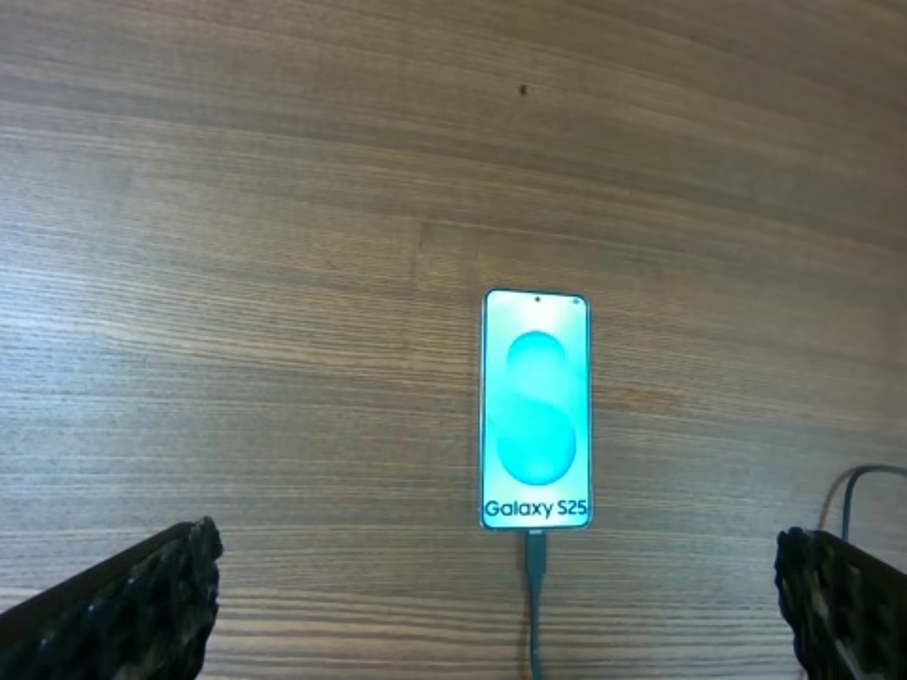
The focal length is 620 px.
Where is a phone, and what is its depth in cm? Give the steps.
Pixel: (535, 408)
Edges: (536, 293), (536, 527)
Apparent size = 527 - 293 = 234 px
Real size: about 14.4 cm
Depth = focal length * real size / apparent size = 620 * 14.4 / 234 = 38.2 cm
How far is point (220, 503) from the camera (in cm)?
32.4
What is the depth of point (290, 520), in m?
0.332
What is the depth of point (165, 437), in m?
0.322
